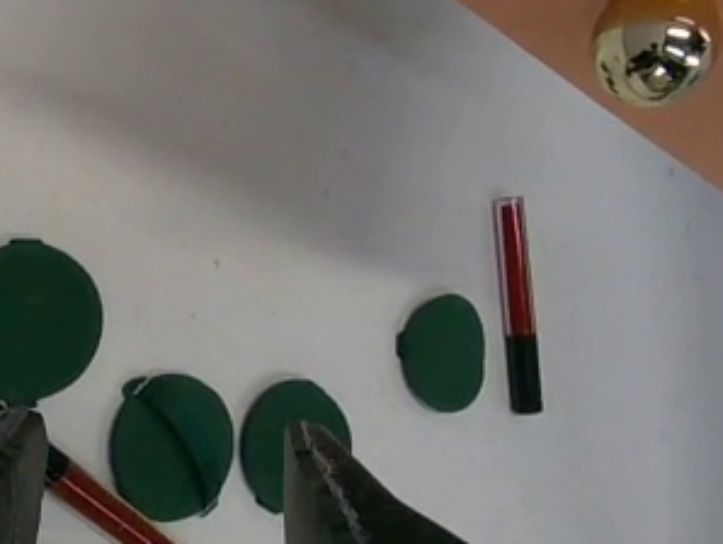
depth at pixel (54, 503) ... 12.0 inches
pixel (714, 49) camera distance ... 7.5 inches
measured depth of pixel (166, 435) ... 13.1 inches
Euclidean pixel (537, 533)–pixel (714, 49) ... 13.4 inches
real distance pixel (54, 462) to pixel (166, 435) ... 1.8 inches
